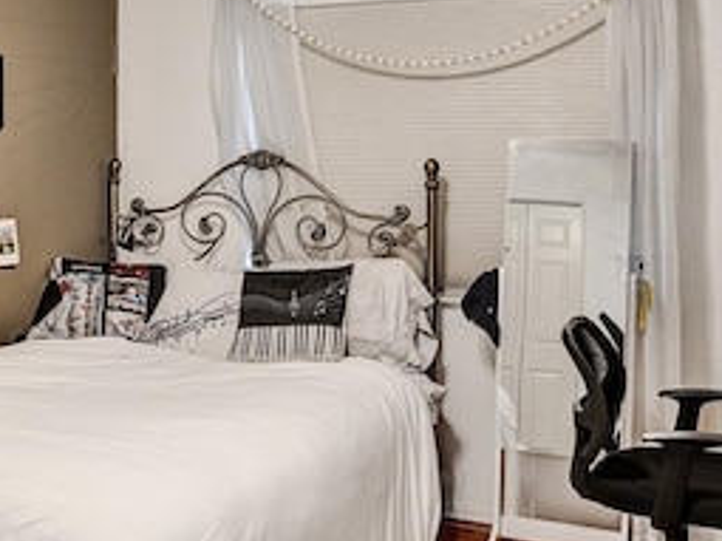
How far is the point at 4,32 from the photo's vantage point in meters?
3.61

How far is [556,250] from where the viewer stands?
3547 millimetres

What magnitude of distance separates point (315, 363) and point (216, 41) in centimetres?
159

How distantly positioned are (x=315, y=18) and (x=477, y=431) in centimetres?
177

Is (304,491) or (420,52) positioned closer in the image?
(304,491)

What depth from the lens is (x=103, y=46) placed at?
13.7ft

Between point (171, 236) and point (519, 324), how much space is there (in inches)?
62.6

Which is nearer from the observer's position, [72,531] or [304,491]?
[72,531]

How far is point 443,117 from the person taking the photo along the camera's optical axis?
383 cm

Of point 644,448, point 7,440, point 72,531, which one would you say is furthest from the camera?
point 644,448

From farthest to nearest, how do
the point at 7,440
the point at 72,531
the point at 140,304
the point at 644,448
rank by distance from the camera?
the point at 140,304 > the point at 644,448 > the point at 7,440 > the point at 72,531

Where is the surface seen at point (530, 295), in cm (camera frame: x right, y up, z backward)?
(60, -8, -358)

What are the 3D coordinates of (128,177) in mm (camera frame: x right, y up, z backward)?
(-1056, 425, -4304)

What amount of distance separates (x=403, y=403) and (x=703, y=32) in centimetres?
168

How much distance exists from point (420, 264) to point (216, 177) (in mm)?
953

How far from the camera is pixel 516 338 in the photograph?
11.8ft

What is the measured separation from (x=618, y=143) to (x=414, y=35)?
0.90 meters

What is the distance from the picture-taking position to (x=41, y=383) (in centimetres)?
296

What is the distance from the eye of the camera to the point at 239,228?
13.6 ft

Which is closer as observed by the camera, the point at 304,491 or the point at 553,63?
the point at 304,491

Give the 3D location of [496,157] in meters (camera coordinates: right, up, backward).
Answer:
(0.51, 0.44, -3.77)

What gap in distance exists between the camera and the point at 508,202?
362 cm

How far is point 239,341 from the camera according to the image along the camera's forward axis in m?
3.50
